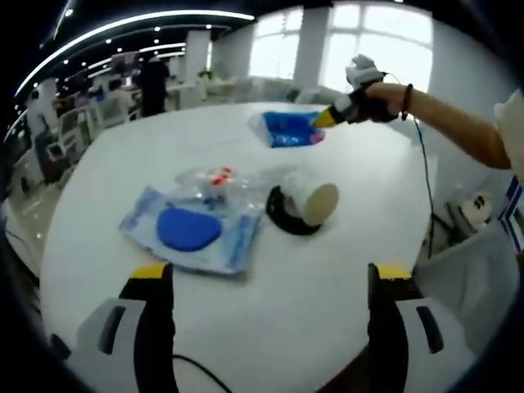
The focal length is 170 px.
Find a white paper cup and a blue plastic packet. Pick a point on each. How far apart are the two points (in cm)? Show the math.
White paper cup: at (315, 198), depth ~ 23.6 cm
Blue plastic packet: at (290, 130), depth ~ 30.3 cm
Offset across the image ~ 12.4 cm
Depth offset = 30.3 - 23.6 = 6.7 cm
Straight-line distance = sqrt(offset across the image**2 + depth offset**2) = sqrt(12.4**2 + 6.7**2) = 14.1 cm
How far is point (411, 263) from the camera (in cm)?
21.6
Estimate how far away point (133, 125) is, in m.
0.639
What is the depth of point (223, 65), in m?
4.415
